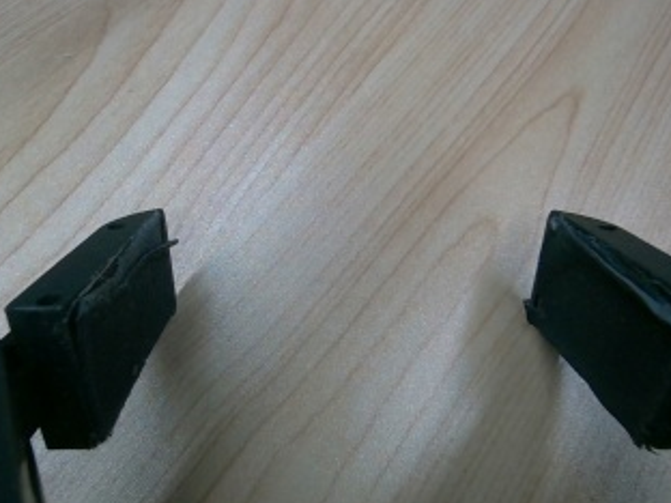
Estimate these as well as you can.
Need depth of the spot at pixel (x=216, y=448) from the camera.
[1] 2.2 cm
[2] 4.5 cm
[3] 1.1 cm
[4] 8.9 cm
[4]
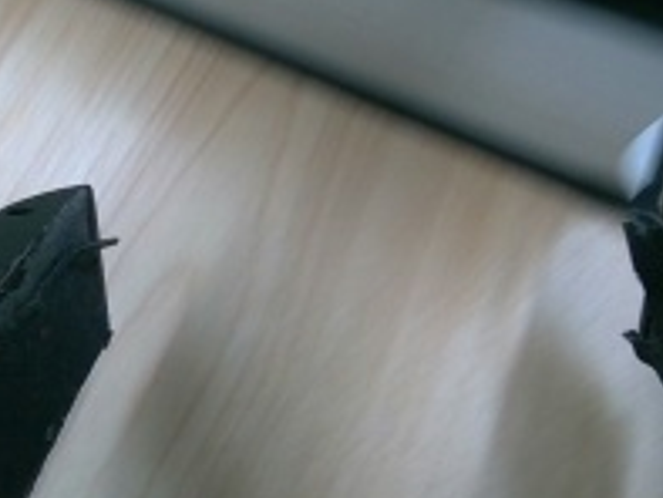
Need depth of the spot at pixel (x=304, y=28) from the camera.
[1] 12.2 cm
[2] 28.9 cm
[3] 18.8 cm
[1]
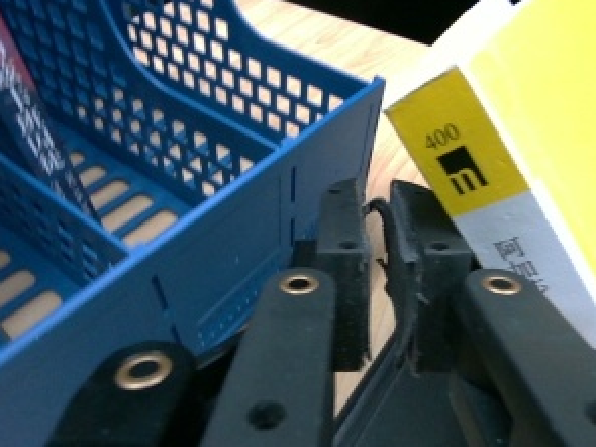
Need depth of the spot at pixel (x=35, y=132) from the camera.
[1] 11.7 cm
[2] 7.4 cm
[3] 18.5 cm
[3]
